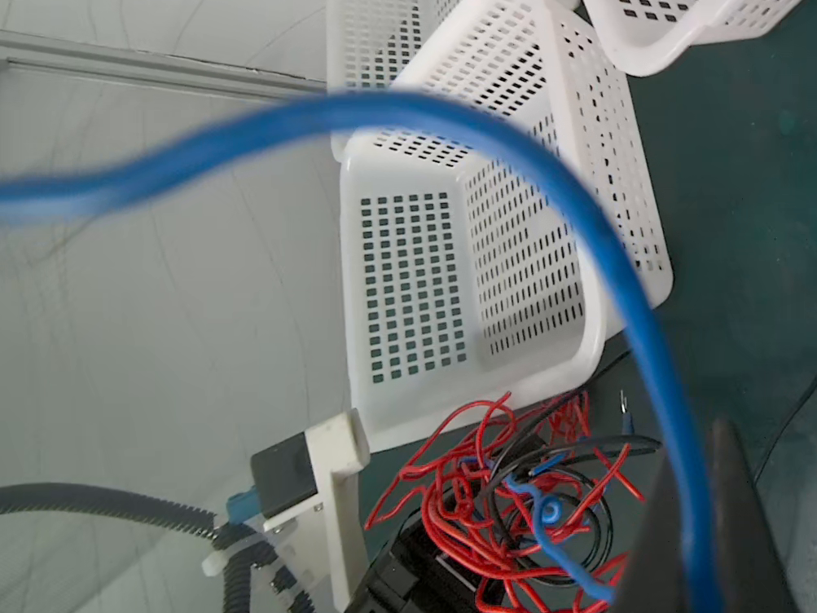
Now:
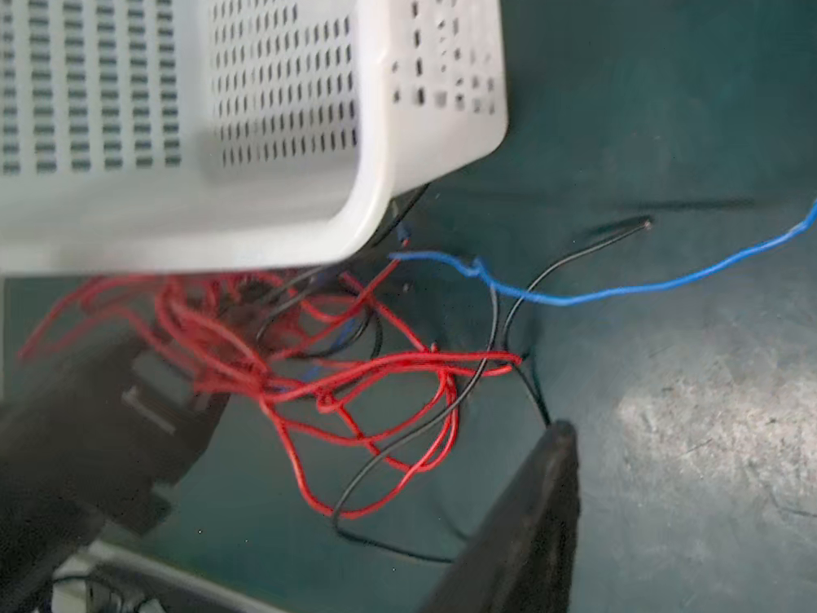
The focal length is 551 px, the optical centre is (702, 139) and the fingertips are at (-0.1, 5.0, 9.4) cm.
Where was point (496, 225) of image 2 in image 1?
[680, 352]
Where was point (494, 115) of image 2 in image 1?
[663, 270]
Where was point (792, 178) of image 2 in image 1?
out of view
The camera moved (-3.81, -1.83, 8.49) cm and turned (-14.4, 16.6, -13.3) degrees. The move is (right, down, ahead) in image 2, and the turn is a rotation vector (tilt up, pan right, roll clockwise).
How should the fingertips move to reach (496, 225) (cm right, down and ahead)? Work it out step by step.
Same point in image 1: (680, 352)
Lens distortion: small, but non-square pixels can throw off triangulation
Depth ≈ 29.5 cm
Right of the camera ≈ -11.1 cm
Down from the camera ≈ 4.4 cm
Offset = (right, down, depth) - fingertips = (-11.1, 4.4, 29.5) - (-0.1, 5.0, 9.4) = (-11.0, -0.6, 20.1) cm
Would closing now pinch that exact spot? no
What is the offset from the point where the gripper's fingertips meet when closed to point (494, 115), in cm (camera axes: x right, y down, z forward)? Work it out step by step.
Same point in image 1: (663, 270)
Lens distortion: small, but non-square pixels can throw off triangulation
Depth ≈ 28.3 cm
Right of the camera = (x - centre x) · depth / focal length = (494 - 702) · 28.3 / 551 = -10.7 cm
Down from the camera = (y - centre y) · depth / focal length = (115 - 139) · 28.3 / 551 = -1.2 cm
Offset = (right, down, depth) - fingertips = (-10.7, -1.2, 28.3) - (-0.1, 5.0, 9.4) = (-10.6, -6.2, 18.9) cm
Would closing now pinch that exact spot? no
